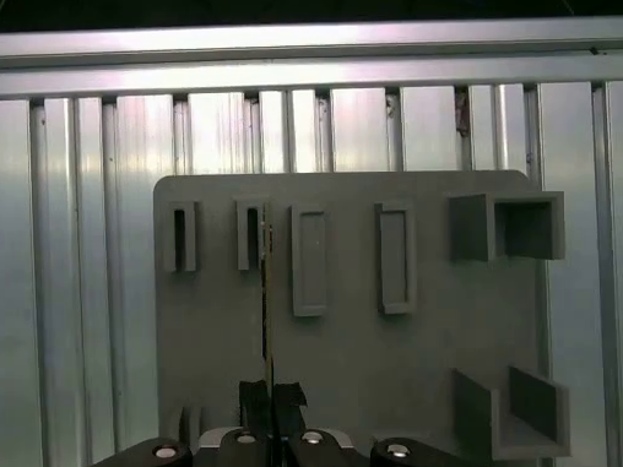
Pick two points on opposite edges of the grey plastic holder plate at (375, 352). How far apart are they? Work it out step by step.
True size ≈ 20.8 cm
Edges: (157, 310), (537, 310)
Size in the image = 537 − 157 = 380 px
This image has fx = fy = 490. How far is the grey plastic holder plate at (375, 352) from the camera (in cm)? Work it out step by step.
Depth = focal length × true size ÷ size in the image = 490 × 20.8 ÷ 380 = 26.8 cm
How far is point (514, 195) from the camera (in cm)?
22.8
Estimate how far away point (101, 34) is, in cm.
26.8
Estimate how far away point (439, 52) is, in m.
0.28
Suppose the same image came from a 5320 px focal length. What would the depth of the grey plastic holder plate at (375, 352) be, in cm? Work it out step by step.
Depth = focal length × true size ÷ size in the image = 5320 × 20.8 ÷ 380 = 291.2 cm
